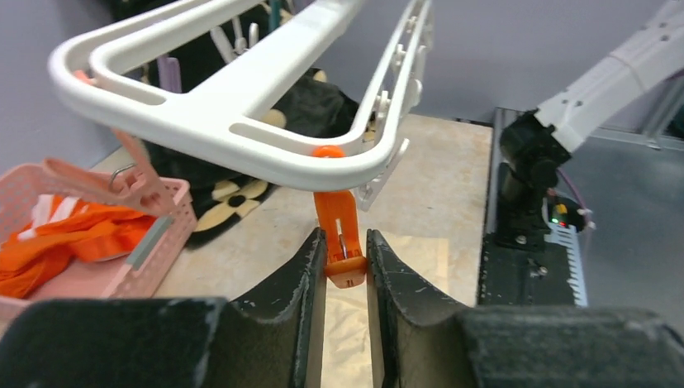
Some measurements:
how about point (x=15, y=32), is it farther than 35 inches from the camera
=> no
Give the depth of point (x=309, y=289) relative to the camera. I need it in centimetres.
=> 10.0 centimetres
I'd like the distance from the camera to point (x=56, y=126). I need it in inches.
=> 25.0 inches
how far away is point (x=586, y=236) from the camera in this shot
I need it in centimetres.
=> 52.9 centimetres
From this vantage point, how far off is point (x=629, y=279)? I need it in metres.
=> 0.473 metres
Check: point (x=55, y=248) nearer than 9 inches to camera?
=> no
